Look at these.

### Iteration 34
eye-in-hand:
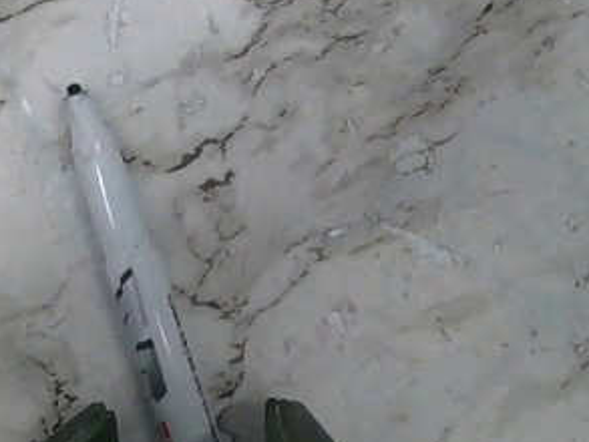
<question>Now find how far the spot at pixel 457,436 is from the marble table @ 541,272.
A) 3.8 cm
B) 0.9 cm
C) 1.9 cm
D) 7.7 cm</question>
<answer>A</answer>

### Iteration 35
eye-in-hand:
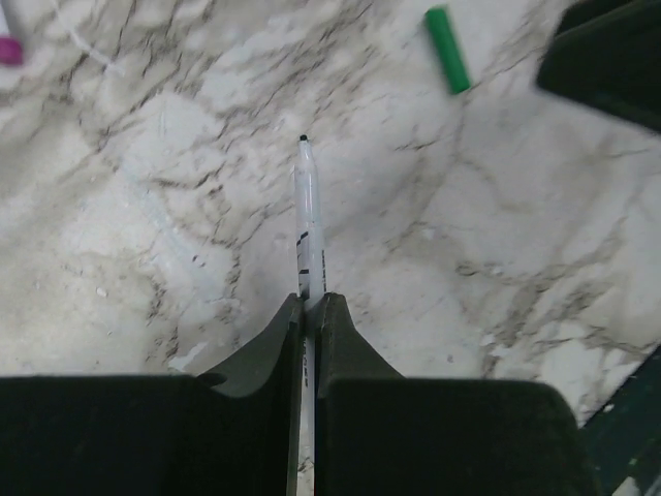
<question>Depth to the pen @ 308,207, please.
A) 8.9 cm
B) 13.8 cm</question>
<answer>B</answer>
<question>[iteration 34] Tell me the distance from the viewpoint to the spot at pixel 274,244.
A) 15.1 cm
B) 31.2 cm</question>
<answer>A</answer>
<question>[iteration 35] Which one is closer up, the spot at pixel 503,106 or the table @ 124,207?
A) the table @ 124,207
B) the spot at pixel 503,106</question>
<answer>A</answer>
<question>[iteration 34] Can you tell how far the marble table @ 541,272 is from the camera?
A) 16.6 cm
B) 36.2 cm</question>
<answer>A</answer>
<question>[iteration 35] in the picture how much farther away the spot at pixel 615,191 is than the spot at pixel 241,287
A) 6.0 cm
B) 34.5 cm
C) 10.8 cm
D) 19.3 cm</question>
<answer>A</answer>
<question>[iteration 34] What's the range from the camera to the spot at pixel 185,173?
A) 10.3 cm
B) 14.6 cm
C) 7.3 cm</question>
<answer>B</answer>
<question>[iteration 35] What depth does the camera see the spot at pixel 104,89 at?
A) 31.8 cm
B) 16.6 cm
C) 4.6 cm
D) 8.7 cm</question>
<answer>B</answer>
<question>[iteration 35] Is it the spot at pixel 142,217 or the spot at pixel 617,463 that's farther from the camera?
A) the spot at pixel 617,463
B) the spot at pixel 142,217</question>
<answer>A</answer>
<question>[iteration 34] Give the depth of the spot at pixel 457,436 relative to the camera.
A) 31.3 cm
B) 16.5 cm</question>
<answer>B</answer>
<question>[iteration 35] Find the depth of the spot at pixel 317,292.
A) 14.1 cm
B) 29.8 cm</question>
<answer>A</answer>
